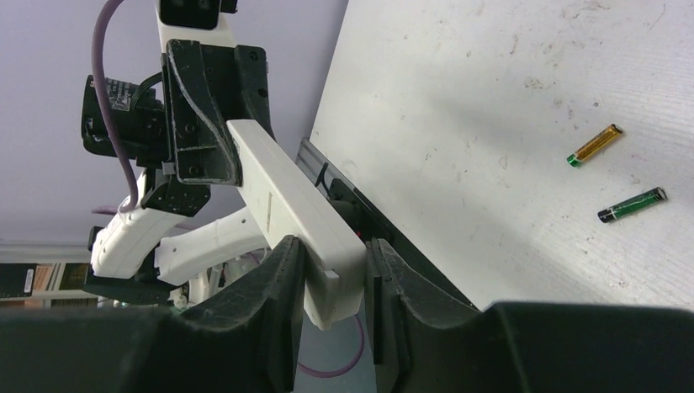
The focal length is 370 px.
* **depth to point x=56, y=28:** 55.6 cm.
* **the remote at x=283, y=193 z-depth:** 16.1 cm.
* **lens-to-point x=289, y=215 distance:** 15.0 cm.
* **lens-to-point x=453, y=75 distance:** 44.6 cm.
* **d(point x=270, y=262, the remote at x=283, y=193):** 5.5 cm.
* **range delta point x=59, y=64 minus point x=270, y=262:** 47.0 cm.
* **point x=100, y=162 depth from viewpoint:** 67.1 cm.
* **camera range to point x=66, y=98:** 60.3 cm.
